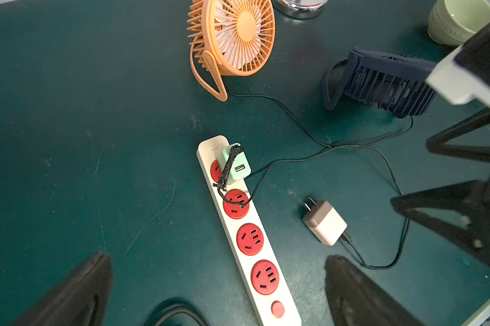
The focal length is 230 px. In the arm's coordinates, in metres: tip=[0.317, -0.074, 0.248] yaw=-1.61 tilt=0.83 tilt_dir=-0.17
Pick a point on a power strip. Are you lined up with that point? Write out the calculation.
Power strip: pixel (262, 275)
Spot straight below the gripper: (193, 239)
Gap right in the image ≈ 0.084 m
Gap up in the image ≈ -0.038 m
Image right, in the arm's axes = (cos(yaw), sin(yaw)) = (cos(-1.61), sin(-1.61)) = (-0.039, -0.999)
Image up, in the arm's axes = (-sin(yaw), cos(yaw)) = (0.999, -0.039)
Move = gap right × image right + gap up × image up = 0.084 × (-0.039, -0.999) + (-0.038) × (0.999, -0.039) = (-0.041, -0.082) m
New position = tip + move = (0.317, -0.074) + (-0.041, -0.082) = (0.276, -0.156) m
Length of the move = √((-0.041)² + (-0.082)²) = 0.092 m
Lined up (within 0.02 m)? 0.092 ≥ 0.02, so no
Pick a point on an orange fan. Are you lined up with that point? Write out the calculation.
Orange fan: pixel (232, 16)
Spot straight below the gripper: (193, 239)
Gap right in the image ≈ 0.038 m
Gap up in the image ≈ 0.264 m
Image right, in the arm's axes = (cos(yaw), sin(yaw)) = (cos(-1.61), sin(-1.61)) = (-0.039, -0.999)
Image up, in the arm's axes = (-sin(yaw), cos(yaw)) = (0.999, -0.039)
Move = gap right × image right + gap up × image up = 0.038 × (-0.039, -0.999) + 0.264 × (0.999, -0.039) = (0.262, -0.048) m
New position = tip + move = (0.317, -0.074) + (0.262, -0.048) = (0.579, -0.122) m
Length of the move = √(0.262² + (-0.048)²) = 0.266 m
Lined up (within 0.02 m)? 0.266 ≥ 0.02, so no
